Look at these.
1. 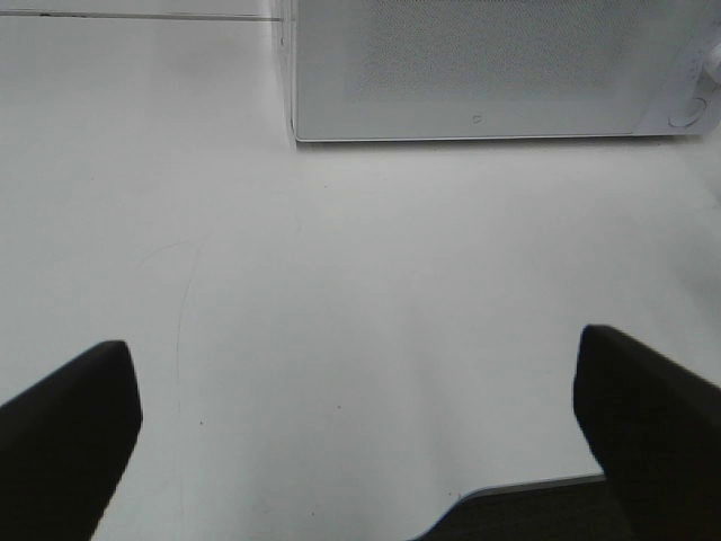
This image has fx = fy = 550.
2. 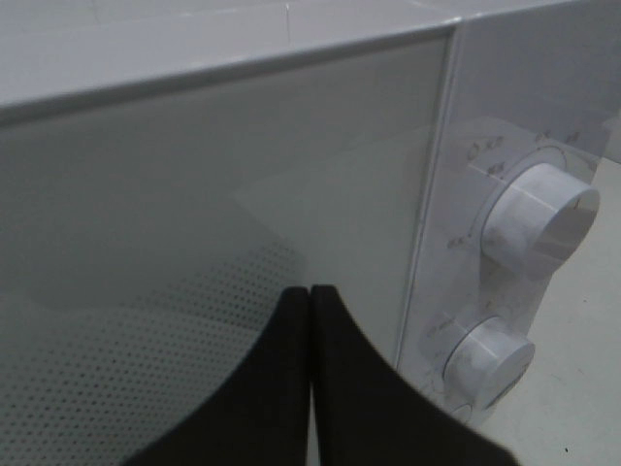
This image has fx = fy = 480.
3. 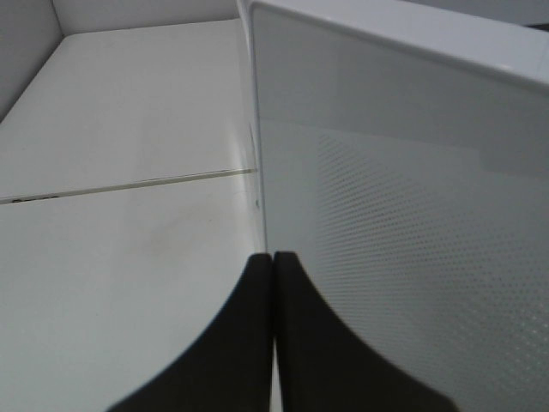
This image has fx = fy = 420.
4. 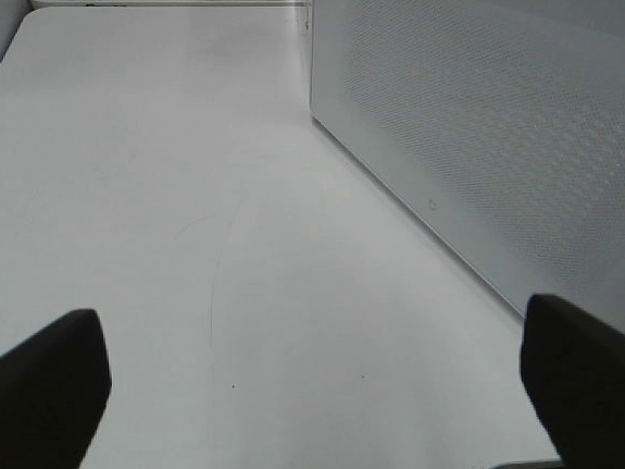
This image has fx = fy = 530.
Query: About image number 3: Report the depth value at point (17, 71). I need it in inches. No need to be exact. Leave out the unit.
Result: 31
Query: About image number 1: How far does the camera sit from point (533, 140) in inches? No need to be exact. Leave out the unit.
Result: 23
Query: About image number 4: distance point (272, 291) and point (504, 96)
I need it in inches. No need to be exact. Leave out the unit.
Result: 8
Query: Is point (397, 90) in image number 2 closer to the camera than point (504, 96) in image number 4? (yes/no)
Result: Yes
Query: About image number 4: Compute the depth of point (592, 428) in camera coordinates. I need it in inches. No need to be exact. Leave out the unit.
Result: 4
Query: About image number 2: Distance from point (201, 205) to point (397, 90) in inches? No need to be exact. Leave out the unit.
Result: 2
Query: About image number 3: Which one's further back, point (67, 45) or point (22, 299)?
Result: point (67, 45)
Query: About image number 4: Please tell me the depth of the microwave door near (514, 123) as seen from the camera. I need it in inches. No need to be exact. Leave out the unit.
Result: 12
